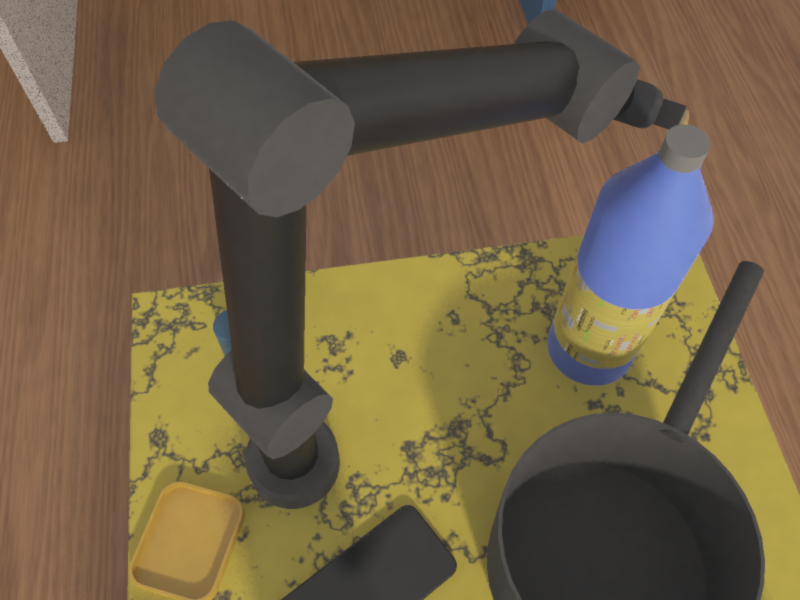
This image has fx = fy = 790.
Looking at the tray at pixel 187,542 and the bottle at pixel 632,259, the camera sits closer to the bottle.
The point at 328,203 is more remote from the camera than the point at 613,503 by 1.065 meters.
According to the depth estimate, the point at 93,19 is 2.084 meters from the camera.
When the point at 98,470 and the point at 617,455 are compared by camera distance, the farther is the point at 98,470.
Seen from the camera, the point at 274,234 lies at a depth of 0.409 meters.
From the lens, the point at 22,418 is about 1.522 meters away.
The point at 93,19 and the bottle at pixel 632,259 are 1.927 meters apart.
